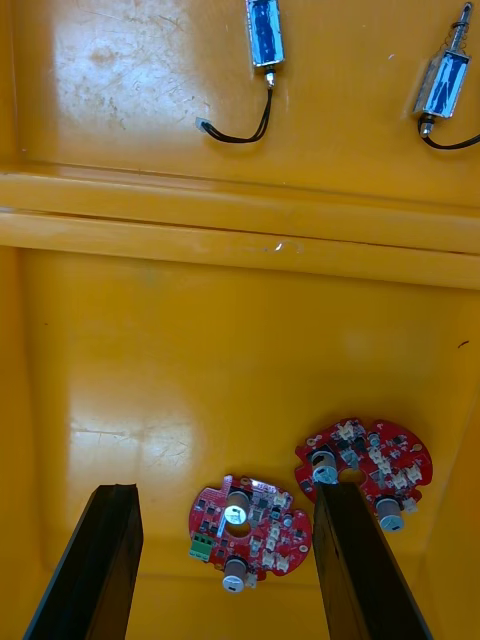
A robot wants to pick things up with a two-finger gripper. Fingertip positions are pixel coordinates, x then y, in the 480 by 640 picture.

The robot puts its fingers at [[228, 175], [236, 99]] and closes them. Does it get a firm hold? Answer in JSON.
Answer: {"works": true}

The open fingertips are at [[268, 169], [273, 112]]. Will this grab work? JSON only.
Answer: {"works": false, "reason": "misses"}

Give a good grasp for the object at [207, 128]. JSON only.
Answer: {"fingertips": [[231, 166], [235, 108]]}

